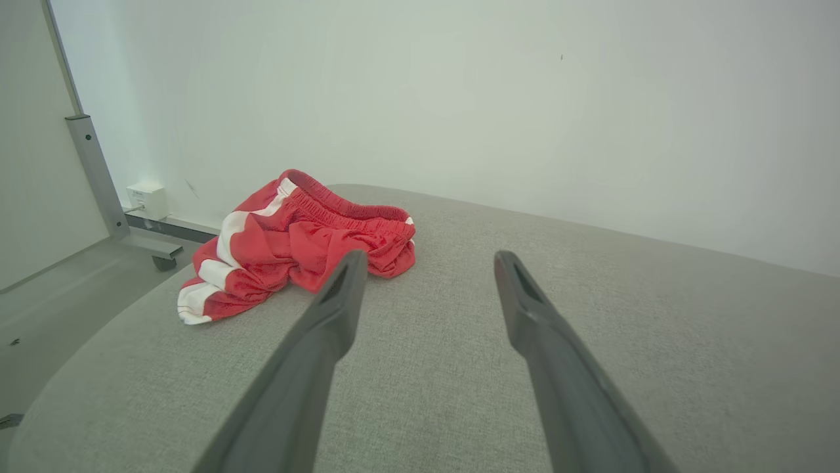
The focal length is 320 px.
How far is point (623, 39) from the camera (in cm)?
52.9
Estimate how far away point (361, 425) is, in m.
0.203
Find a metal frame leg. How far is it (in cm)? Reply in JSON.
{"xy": [92, 171], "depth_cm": 66.5}
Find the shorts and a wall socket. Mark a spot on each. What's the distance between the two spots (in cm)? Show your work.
Shorts: pixel (295, 244), depth ≈ 28.1 cm
Wall socket: pixel (147, 198), depth ≈ 83.6 cm
Gap in the image plane ≈ 64.7 cm
Depth gap = 83.6 - 28.1 = 55.5 cm
Straight-line distance = sqrt(gap in the image plane^2 + depth gap^2) = sqrt(64.7^2 + 55.5^2) = 85.2 cm
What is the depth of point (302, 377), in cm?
6.5
